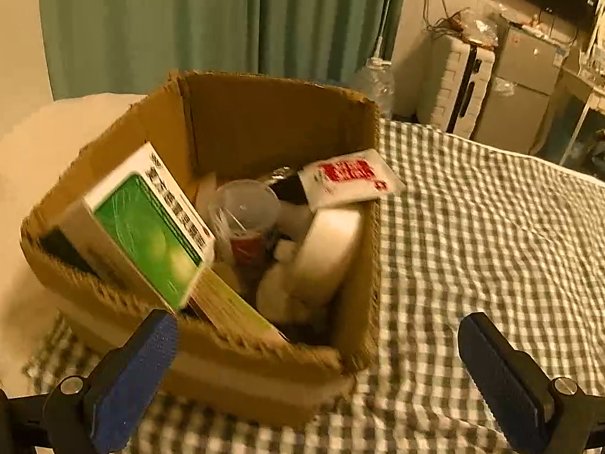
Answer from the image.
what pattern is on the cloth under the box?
It has a small dark-and-white check pattern.
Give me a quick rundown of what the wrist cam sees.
An open cardboard box full of packets, cartons and a clear plastic cup sits on a checked cloth, with two dark gripper fingers at the bottom of the frame. Behind it are a green curtain, a clear plastic bottle, a white ribbed case and a grey cabinet-like unit.
Actual length of the red-and-white sachet at column 350, row 179, please. Measure in m. Roughly is fine.
0.06 m
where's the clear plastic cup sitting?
It's inside the open cardboard box, between the green-and-white carton and the red-and-white packet.
The red-and-white sachet at column 350, row 179 and the cardboard box at column 243, row 353: which of them is farther from the lens?
the red-and-white sachet
